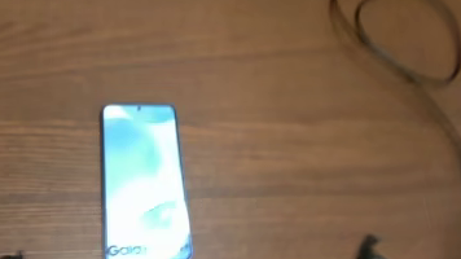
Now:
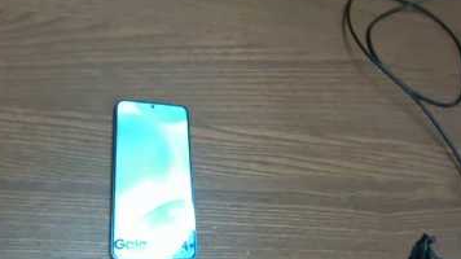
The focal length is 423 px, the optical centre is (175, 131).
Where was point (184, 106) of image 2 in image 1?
[171, 106]
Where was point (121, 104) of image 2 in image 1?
[106, 108]
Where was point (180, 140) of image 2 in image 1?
[169, 140]
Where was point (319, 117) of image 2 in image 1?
[309, 105]
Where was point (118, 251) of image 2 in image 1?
[112, 258]
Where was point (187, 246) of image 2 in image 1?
[182, 247]
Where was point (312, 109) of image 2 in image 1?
[302, 98]
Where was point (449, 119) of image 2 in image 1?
[444, 97]
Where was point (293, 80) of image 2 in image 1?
[281, 70]
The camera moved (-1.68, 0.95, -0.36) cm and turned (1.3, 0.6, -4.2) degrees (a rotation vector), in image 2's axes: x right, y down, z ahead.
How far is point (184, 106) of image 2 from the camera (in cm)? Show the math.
Match in image 1: (171, 106)
Lens distortion: small
Without the rotation = (171, 106) rotated by (-1.3, -0.6, 4.2) degrees = (168, 115)
Parallax in x = 168 − 184 = -16 px
Pixels from centre = 168 − 175 = -7 px
Depth = (focal length × move right − pixels from centre × move ahead) / parallax = (423 × (-1.68) − (-7) × (-0.36)) / (-16) = (-710.64 − 2.52) / (-16) = -713.16 / (-16) = 44.6 cm
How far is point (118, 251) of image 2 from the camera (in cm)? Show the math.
Match in image 1: (112, 258)
Lens distortion: small
Without the rotation = (112, 258) rotated by (-1.3, -0.6, 4.2) degrees = (97, 264)
Parallax in x = 97 − 118 = -21 px
Pixels from centre = 97 − 175 = -78 px
Depth = (focal length × move right − pixels from centre × move ahead) / parallax = (423 × (-1.68) − (-78) × (-0.36)) / (-21) = (-710.64 − 28.08) / (-21) = -738.72 / (-21) = 35.2 cm
